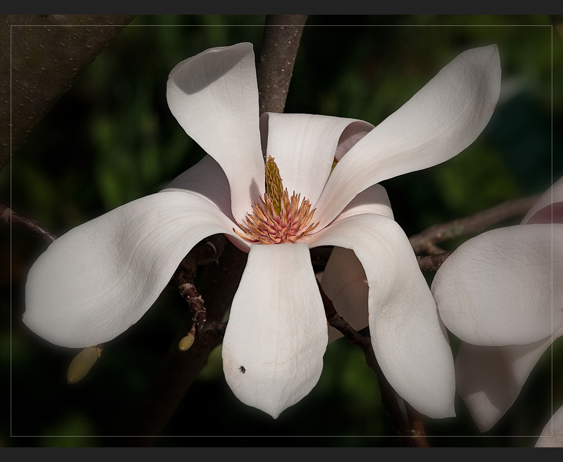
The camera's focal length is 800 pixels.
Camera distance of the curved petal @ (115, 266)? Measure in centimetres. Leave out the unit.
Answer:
23.5
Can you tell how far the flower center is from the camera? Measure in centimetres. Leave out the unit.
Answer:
25.9
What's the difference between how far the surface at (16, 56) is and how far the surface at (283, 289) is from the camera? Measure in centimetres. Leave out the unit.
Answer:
5.0
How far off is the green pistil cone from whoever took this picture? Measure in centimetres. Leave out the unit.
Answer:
25.4
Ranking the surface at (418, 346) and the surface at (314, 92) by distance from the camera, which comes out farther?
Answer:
surface at (314, 92)
